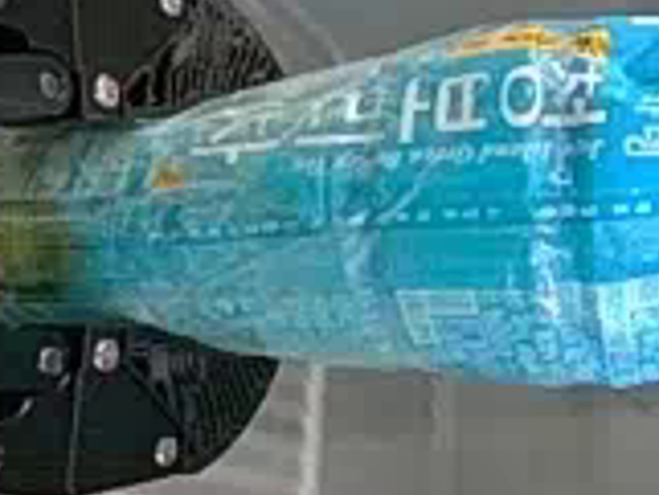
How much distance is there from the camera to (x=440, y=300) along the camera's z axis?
0.11 m

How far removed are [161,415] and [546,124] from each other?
86 millimetres

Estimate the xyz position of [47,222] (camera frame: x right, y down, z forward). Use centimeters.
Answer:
(-4.2, -0.4, 15.2)

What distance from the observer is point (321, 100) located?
0.412ft

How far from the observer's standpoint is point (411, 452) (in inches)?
23.44

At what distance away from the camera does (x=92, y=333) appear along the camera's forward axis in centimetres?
14.2

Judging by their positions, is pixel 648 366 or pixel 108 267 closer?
pixel 648 366

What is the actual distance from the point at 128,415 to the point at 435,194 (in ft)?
0.22

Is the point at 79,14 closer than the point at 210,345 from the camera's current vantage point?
Yes

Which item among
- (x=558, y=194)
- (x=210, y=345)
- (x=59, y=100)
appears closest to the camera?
(x=558, y=194)

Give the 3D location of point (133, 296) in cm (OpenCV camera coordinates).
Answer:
(-2.8, 0.7, 14.6)

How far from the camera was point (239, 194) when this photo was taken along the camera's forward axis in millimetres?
128

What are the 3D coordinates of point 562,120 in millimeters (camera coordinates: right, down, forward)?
(26, -14, 98)

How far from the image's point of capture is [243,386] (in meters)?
0.17

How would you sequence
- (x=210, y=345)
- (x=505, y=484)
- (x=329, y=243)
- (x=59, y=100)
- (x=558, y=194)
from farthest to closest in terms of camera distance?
(x=505, y=484) → (x=210, y=345) → (x=59, y=100) → (x=329, y=243) → (x=558, y=194)

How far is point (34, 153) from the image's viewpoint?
15.8 centimetres

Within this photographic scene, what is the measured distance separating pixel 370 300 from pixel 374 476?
0.50 m

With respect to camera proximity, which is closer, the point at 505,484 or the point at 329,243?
the point at 329,243

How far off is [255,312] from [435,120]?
0.04 m

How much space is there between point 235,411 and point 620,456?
0.43 meters

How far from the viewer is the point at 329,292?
4.73 inches

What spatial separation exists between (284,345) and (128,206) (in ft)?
0.10

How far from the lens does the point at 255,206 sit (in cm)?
12.5
